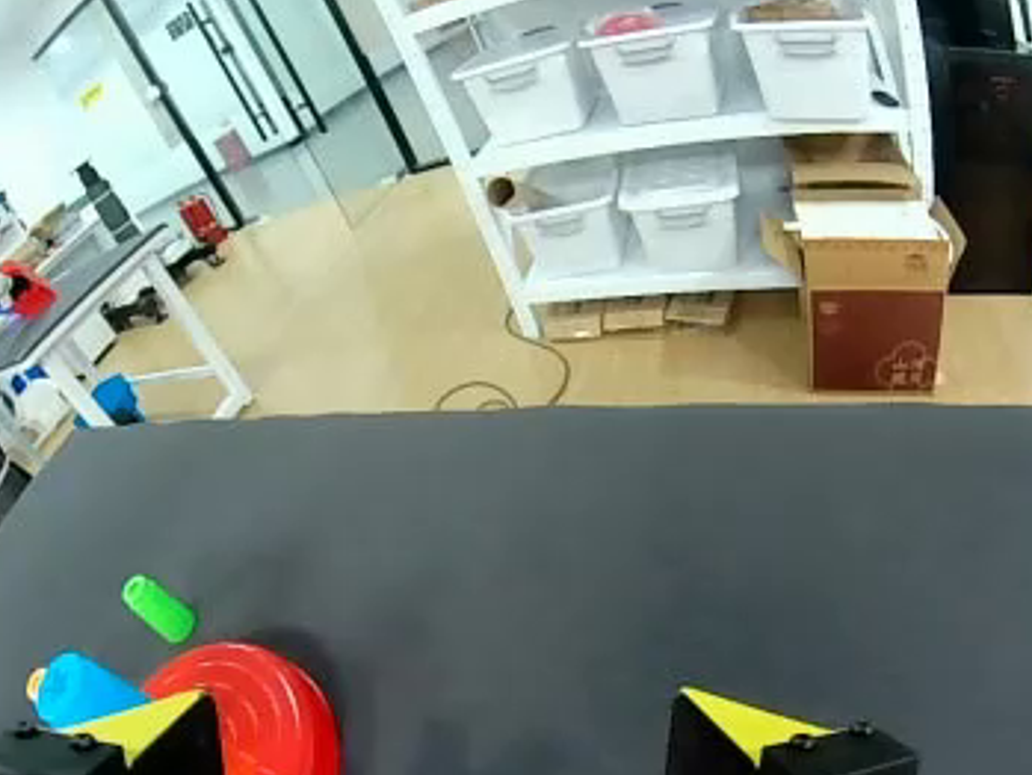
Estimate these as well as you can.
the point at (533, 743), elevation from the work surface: 0 centimetres
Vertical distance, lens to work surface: 28 centimetres
